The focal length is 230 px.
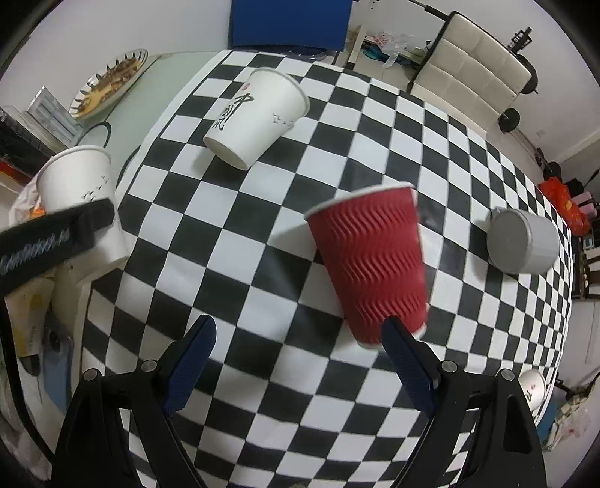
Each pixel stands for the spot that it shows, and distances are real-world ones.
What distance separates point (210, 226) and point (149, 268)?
7.7 cm

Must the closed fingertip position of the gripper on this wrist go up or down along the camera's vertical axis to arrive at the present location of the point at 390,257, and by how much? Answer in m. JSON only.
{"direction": "up", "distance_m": 0.035}

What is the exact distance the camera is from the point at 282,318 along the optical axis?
0.200 meters

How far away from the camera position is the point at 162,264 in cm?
19.8

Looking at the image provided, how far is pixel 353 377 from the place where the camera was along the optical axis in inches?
7.69

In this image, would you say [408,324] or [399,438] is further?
[399,438]

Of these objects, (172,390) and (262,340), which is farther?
(262,340)

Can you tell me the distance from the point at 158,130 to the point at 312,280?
263 millimetres

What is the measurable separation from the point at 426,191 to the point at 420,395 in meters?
0.234

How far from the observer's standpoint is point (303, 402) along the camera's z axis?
0.616 ft

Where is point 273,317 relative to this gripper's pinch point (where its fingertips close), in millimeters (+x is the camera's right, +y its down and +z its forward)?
(-23, 18, 70)

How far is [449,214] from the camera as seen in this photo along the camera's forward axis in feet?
0.761

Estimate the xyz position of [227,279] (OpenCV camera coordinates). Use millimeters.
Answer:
(-64, 22, 202)

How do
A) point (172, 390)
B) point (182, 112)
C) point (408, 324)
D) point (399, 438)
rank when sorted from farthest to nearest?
point (182, 112), point (399, 438), point (408, 324), point (172, 390)

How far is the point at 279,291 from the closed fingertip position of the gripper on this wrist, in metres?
0.077

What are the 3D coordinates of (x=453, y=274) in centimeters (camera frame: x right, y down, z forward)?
(17.6, 2.3, 22.0)

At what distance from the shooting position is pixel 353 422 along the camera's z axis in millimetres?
187

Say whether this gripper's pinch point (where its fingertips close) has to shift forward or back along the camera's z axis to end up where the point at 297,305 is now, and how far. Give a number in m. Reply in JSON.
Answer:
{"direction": "forward", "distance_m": 0.074}

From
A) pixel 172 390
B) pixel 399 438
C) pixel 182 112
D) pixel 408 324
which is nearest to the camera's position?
pixel 172 390

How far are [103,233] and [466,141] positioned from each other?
45.8 centimetres

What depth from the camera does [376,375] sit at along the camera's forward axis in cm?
19.7

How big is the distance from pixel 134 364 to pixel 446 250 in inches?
14.34

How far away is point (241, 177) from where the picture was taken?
219 mm

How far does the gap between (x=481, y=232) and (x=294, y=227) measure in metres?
0.246

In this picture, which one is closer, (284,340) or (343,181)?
(284,340)

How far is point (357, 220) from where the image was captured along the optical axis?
135mm

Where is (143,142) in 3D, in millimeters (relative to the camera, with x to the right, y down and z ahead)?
(-194, -141, 218)
